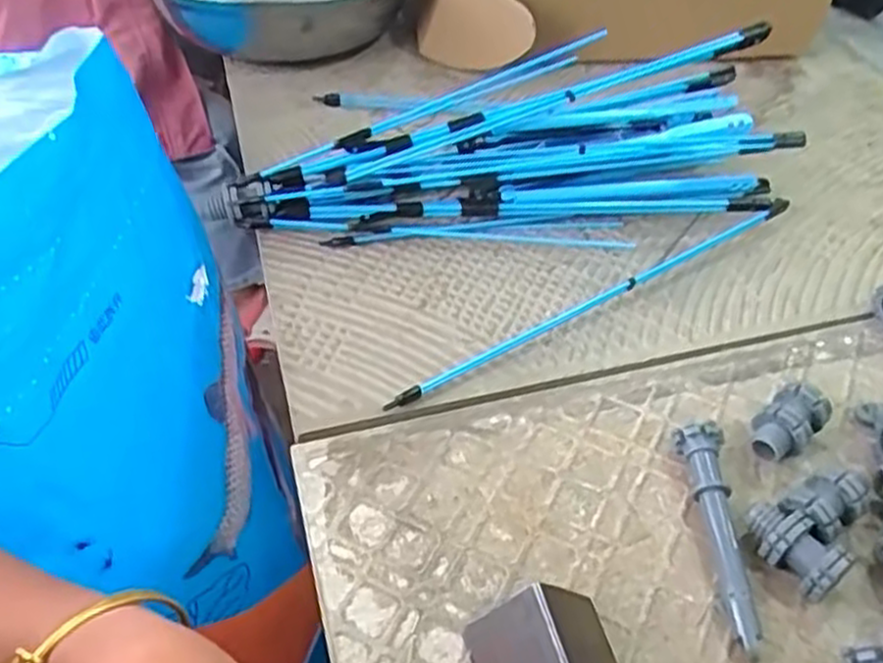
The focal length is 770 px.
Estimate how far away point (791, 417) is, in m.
0.327
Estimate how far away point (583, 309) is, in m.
0.391
